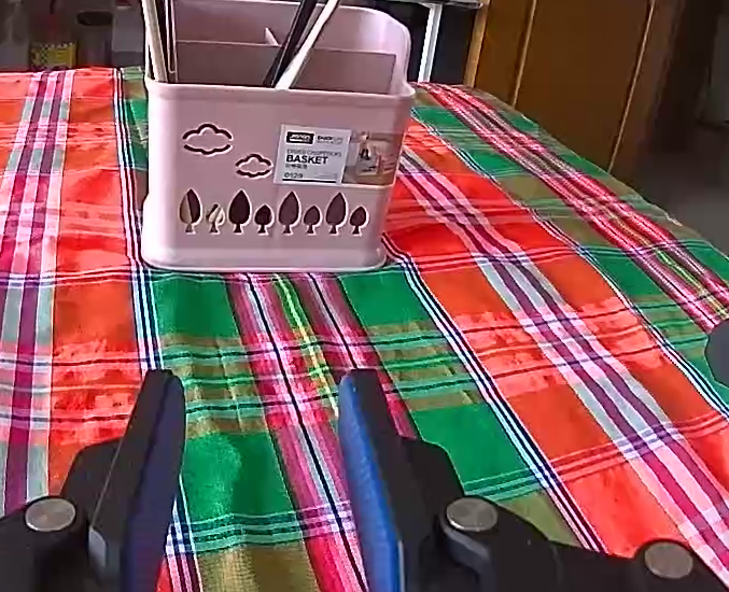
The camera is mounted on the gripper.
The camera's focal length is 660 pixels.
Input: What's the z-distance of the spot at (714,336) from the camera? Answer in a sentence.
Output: The range from the camera to the spot at (714,336) is 15.6 centimeters.
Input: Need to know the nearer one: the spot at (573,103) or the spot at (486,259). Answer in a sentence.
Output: Comparing the spot at (573,103) and the spot at (486,259), the smaller distance from the camera belongs to the spot at (486,259).
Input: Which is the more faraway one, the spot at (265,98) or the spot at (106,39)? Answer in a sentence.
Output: In this photo, of the spot at (265,98) and the spot at (106,39), the more distant one is the spot at (106,39).
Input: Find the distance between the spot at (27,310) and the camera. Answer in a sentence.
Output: Measured from the camera, the spot at (27,310) is 30.5 centimeters away.
